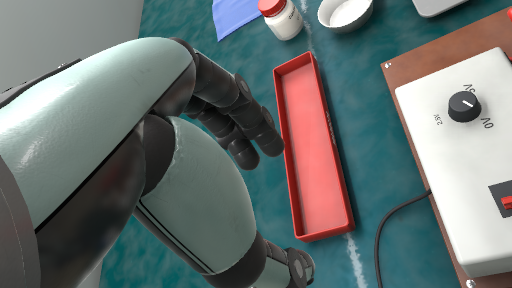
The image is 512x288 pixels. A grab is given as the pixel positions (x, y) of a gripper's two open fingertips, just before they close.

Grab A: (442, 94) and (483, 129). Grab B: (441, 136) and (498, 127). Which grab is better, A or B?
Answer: A

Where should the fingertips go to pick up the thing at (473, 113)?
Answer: [[437, 115], [491, 103]]

